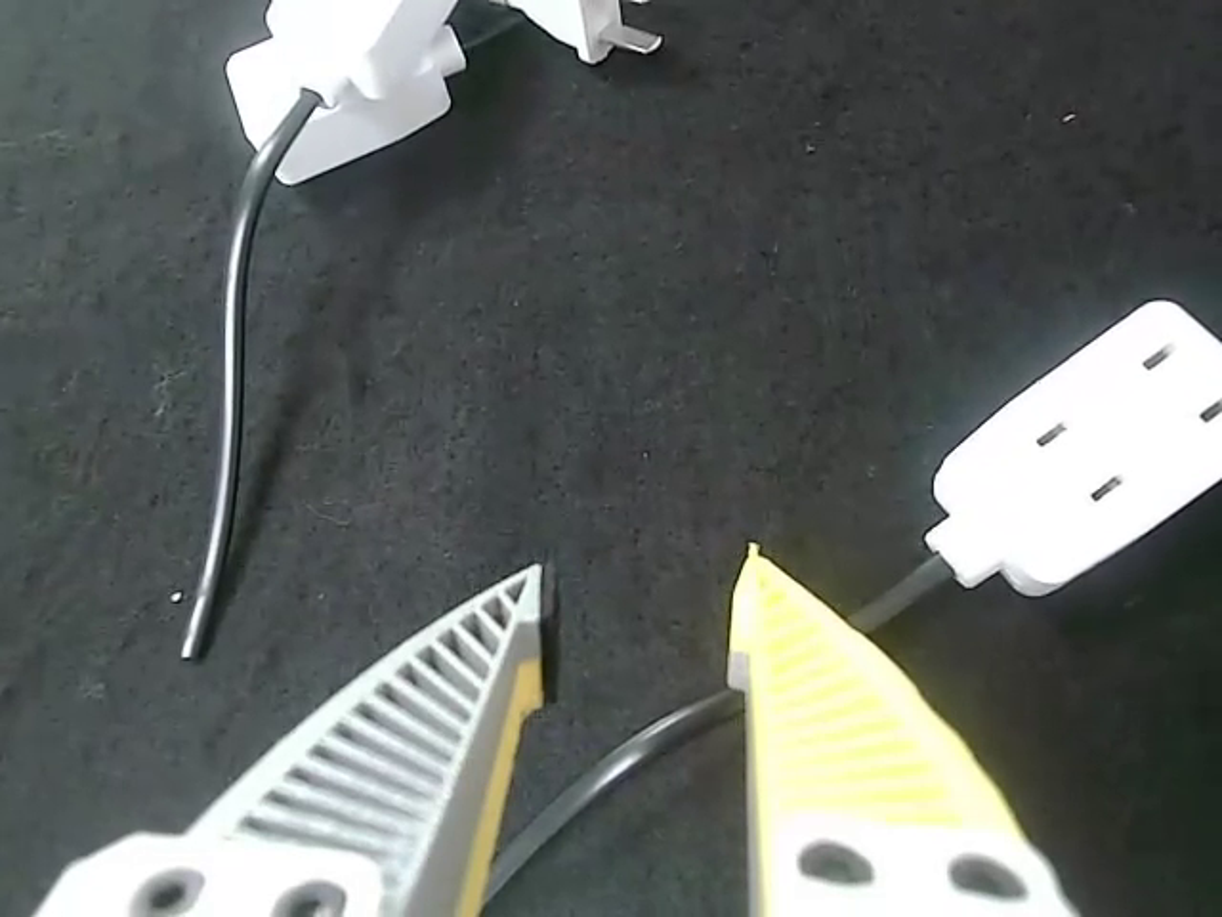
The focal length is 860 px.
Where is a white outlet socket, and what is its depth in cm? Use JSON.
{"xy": [1098, 459], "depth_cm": 12.9}
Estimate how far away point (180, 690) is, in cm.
16.9
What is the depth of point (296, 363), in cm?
18.4
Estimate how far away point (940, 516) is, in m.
0.145
